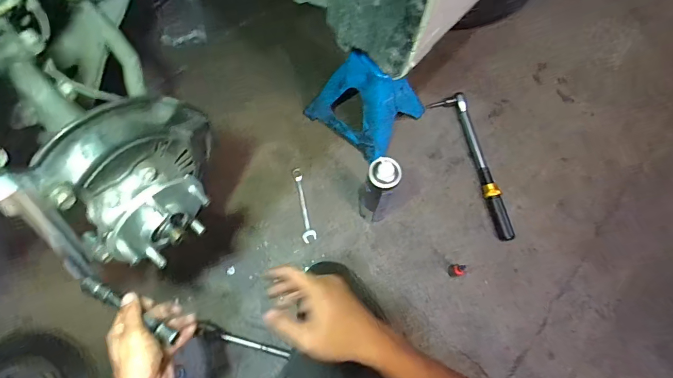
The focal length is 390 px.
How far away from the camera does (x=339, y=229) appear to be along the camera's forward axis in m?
0.94

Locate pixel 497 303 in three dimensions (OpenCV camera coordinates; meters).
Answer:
(0.363, 0.258, 0.882)

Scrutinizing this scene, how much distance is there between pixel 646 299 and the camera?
877mm

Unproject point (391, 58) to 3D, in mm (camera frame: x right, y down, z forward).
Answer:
(87, -204, 612)

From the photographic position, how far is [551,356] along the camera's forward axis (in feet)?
2.82

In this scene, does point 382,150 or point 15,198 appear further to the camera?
point 382,150

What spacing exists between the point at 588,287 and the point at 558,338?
0.14 m

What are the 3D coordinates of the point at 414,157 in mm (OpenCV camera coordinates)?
(201, -81, 1012)

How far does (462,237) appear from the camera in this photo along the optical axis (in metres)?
0.93

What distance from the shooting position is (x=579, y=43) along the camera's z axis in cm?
101.4

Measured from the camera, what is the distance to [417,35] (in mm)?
534

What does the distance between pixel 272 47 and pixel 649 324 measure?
1154 millimetres

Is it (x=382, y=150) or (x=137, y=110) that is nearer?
(x=137, y=110)

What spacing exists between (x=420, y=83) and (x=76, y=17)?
0.87 meters

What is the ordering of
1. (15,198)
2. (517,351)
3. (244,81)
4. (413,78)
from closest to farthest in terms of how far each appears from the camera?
(15,198)
(517,351)
(244,81)
(413,78)

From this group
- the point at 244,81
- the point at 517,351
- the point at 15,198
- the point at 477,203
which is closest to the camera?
the point at 15,198

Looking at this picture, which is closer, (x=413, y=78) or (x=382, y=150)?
(x=382, y=150)

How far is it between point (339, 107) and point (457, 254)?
0.45m

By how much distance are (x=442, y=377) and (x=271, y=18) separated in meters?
0.99

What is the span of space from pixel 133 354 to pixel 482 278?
2.409 ft

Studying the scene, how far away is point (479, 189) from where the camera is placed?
95.9 centimetres

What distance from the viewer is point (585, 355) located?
882 mm

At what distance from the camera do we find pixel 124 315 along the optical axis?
47.9 centimetres
